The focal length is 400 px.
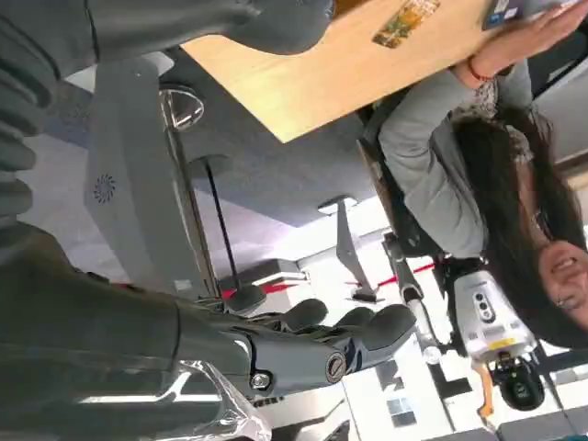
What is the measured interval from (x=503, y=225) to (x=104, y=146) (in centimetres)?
113.4

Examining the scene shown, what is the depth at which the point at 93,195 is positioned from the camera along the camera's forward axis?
1231 mm

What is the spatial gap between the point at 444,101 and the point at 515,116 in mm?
323

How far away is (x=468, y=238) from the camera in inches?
32.54

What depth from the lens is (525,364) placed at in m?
1.70

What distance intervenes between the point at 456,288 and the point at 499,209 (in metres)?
1.09

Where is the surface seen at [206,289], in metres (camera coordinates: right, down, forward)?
(-0.273, 0.216, 1.235)

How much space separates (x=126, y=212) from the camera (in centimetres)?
115.9

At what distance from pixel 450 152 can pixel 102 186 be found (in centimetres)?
99.4

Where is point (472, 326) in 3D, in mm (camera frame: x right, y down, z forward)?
(778, 463, 1717)

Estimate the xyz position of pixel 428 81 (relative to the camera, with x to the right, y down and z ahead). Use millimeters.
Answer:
(243, -252, 716)

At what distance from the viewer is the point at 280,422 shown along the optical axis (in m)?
5.07

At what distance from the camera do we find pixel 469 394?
5.04 metres

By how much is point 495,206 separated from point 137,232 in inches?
36.21

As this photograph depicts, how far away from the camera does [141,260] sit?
3.650ft

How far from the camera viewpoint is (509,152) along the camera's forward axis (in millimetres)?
830

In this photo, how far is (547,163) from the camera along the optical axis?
2.856 feet

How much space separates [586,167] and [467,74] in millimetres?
2266
